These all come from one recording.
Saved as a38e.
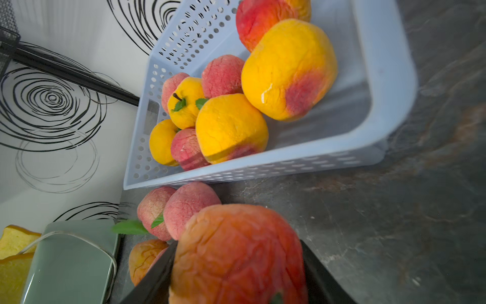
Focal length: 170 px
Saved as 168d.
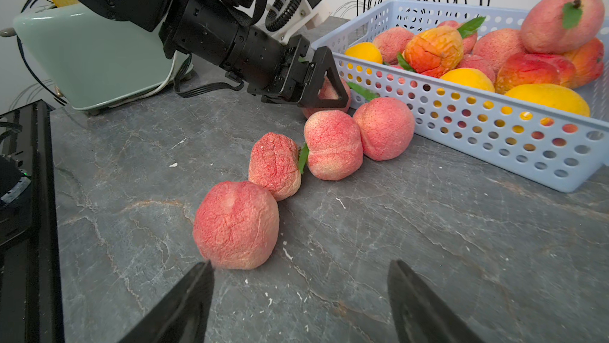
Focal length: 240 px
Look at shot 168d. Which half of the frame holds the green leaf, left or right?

Right

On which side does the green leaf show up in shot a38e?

Left

